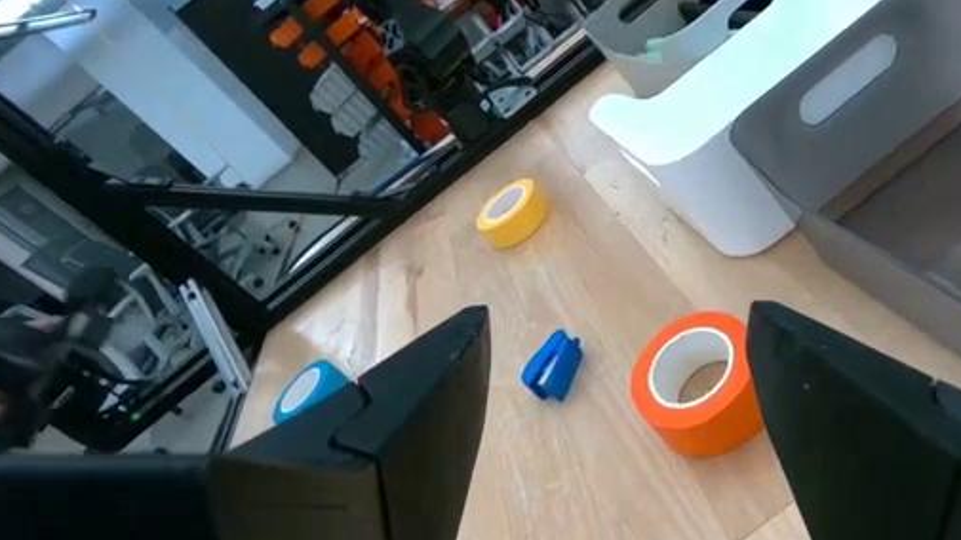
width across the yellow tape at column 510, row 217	6 centimeters
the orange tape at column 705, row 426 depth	25 centimeters
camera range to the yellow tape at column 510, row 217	51 centimeters
